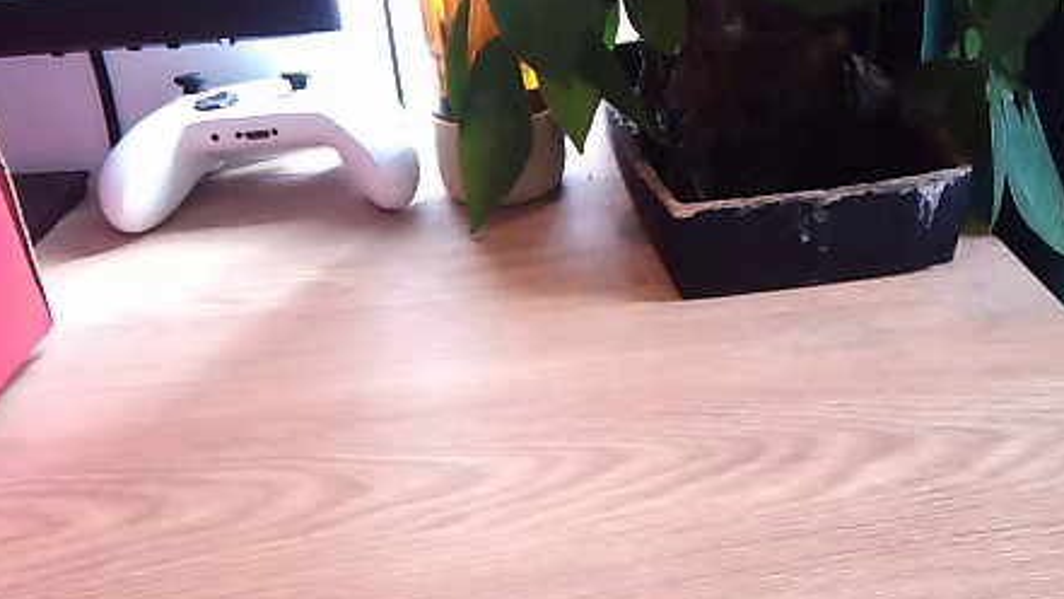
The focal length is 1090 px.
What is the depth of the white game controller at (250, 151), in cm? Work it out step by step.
Actual size ≈ 15.0 cm
Edge pixels: (102, 165), (407, 137)
Size in the image = √((407 - 102)² + (165 - 137)²) = 306 px
Depth = focal length · actual size / size in the image = 1090 · 15.0 / 306 = 53.4 cm
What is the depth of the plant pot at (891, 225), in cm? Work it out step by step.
Actual size ≈ 13.2 cm
Edge pixels: (634, 200), (958, 231)
Size in the image = √((958 - 634)² + (231 - 200)²) = 325 px
Depth = focal length · actual size / size in the image = 1090 · 13.2 / 325 = 44.3 cm
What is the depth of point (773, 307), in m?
0.436
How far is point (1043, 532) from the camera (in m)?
0.317
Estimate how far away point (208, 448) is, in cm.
38.9
